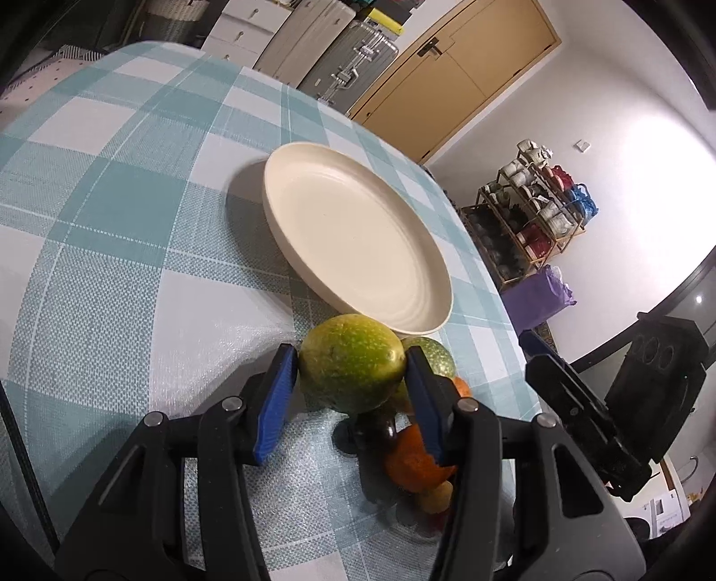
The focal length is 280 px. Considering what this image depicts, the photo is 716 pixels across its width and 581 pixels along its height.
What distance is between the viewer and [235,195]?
176mm

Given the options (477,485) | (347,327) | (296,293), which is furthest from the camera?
(296,293)

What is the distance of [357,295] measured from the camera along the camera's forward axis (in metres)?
0.197

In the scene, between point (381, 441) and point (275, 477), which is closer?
point (275, 477)

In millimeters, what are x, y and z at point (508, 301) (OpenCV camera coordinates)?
(941, 129, 1454)

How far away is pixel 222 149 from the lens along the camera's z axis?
0.630 feet

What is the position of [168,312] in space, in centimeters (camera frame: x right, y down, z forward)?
(-8.5, 1.5, 10.7)

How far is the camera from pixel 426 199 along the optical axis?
1.537ft

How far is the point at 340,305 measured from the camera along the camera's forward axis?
0.477ft

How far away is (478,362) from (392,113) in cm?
232.6

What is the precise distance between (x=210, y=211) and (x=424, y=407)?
16.0 cm

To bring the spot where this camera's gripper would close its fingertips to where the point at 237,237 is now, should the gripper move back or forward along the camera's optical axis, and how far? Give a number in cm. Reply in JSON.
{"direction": "forward", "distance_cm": 2.8}

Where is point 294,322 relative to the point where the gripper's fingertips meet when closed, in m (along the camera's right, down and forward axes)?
(-0.032, -0.011, 0.023)

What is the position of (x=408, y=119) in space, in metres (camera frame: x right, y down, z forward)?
(0.509, -1.415, 2.105)

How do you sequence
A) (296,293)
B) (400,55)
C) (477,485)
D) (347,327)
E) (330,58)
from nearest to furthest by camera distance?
1. (477,485)
2. (347,327)
3. (296,293)
4. (330,58)
5. (400,55)

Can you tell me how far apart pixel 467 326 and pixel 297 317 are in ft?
0.722

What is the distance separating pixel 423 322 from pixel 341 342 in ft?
0.454

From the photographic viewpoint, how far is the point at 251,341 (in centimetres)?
13.0

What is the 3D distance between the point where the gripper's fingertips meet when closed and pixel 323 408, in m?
0.037

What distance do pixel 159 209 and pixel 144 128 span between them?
9.3 cm

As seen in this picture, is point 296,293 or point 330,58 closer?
point 296,293

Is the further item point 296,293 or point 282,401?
point 296,293

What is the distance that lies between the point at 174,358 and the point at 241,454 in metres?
0.063

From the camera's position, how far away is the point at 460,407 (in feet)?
0.244

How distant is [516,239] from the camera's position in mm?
1482

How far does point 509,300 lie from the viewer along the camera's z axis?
57.07 inches

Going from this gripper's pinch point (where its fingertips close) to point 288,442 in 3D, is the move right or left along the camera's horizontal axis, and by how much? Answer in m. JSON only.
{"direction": "left", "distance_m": 0.029}
